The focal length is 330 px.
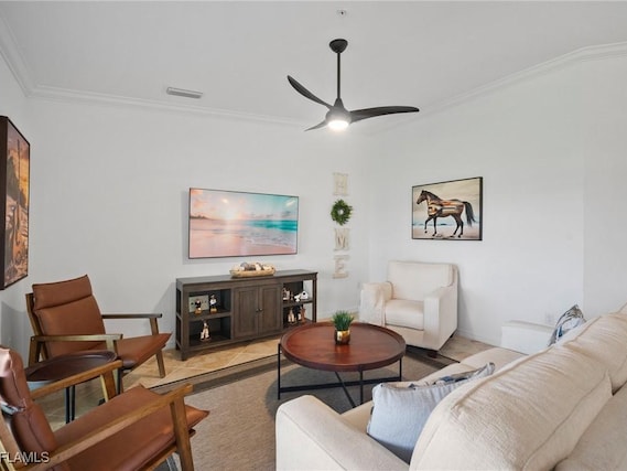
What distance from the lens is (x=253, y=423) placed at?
2.20 m

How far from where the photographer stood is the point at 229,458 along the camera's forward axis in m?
1.88

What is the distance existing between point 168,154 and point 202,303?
1745 millimetres

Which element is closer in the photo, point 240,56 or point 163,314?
point 240,56

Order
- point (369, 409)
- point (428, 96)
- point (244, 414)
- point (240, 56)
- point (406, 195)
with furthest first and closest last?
point (406, 195)
point (428, 96)
point (240, 56)
point (244, 414)
point (369, 409)

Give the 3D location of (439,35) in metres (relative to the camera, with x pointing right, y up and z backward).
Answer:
(0.98, 1.54, -2.52)

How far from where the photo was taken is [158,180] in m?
3.79

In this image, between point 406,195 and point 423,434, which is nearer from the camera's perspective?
point 423,434

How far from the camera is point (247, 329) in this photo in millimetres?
3714

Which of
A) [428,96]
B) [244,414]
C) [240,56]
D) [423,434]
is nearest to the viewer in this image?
[423,434]

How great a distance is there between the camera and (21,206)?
285 cm

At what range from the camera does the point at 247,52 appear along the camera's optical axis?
2780mm

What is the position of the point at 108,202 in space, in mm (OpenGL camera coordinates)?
(-2158, 349, -3578)

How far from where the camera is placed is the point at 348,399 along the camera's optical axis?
7.99ft

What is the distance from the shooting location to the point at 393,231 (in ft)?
15.7

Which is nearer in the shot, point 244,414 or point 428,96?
point 244,414

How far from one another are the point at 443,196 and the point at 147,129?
3.55 meters

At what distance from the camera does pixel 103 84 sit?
3.28m

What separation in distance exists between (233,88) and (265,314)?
2.48 meters

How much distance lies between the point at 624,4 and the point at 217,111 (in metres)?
3.74

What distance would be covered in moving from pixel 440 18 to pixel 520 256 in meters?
2.38

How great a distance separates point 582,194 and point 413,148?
2.08 m

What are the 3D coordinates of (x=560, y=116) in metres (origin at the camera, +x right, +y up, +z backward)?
(2.33, 1.12, -3.02)
